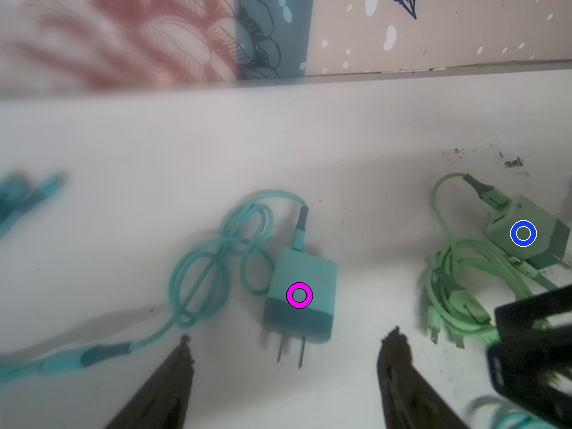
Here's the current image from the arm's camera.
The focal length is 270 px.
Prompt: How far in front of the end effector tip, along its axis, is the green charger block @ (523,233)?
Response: Something like 11.3 cm.

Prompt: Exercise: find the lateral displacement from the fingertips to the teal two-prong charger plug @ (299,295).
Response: Maybe 1.1 cm to the right.

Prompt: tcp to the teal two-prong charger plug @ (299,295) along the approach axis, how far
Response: Around 6.1 cm to go.

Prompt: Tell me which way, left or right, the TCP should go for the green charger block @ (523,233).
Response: I'd say right.

